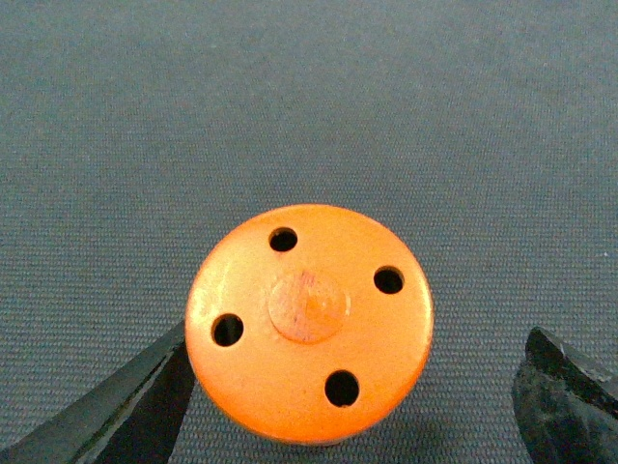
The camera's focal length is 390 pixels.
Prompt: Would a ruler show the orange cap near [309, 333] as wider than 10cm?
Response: No

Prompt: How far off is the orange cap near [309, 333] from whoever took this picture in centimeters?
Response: 7.1

